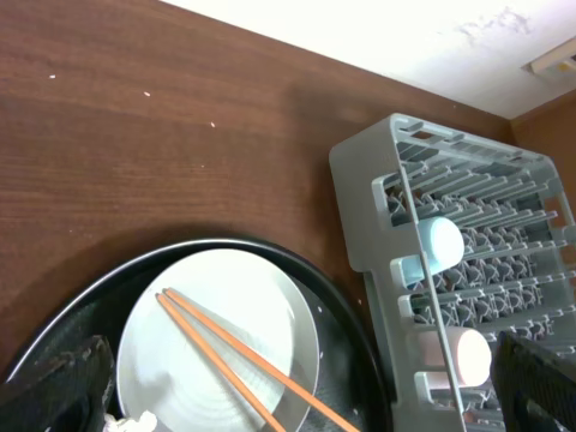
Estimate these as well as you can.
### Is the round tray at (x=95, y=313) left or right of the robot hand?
Left

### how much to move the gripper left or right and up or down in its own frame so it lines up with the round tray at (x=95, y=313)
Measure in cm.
16.2cm left and 12.7cm down

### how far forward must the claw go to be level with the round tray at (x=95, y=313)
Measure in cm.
About 16.5cm

